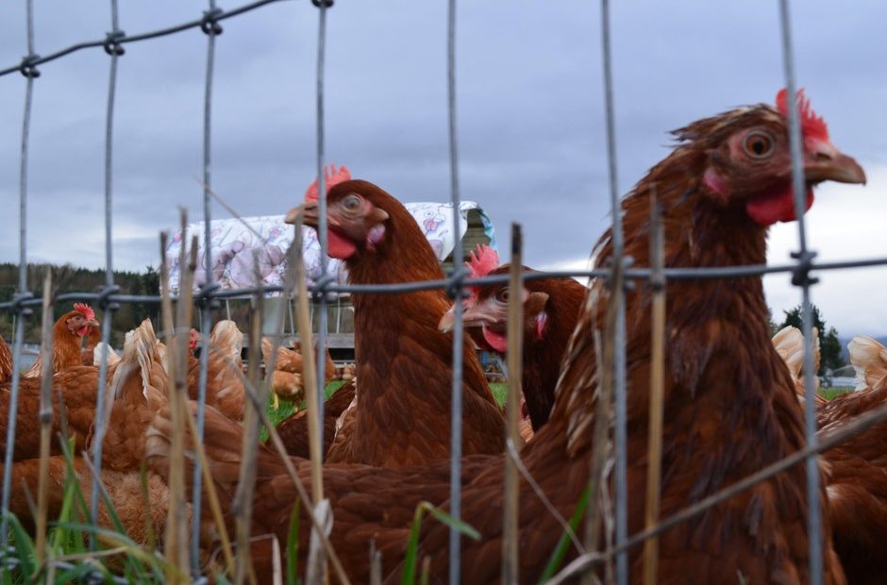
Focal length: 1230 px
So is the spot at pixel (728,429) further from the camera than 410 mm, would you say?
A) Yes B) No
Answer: A
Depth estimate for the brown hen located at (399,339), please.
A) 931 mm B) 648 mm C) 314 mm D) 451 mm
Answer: A
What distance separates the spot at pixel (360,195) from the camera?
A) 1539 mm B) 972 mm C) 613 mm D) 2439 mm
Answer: B
